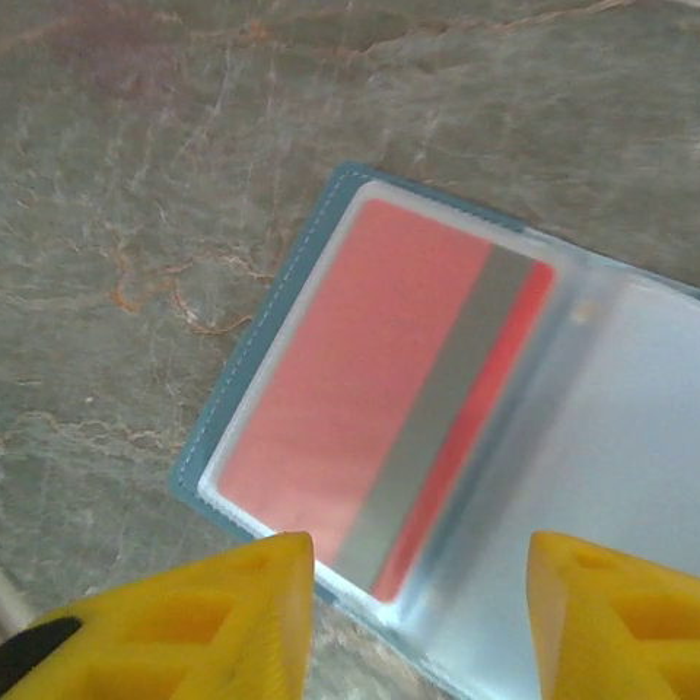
(1) moving the gripper right: does that increase its distance from the red credit card at (371, 394)? True or false?
Solution: True.
(2) Along the horizontal axis, is the teal card holder at (261, 325) to the left of the gripper? True or false?
Solution: True.
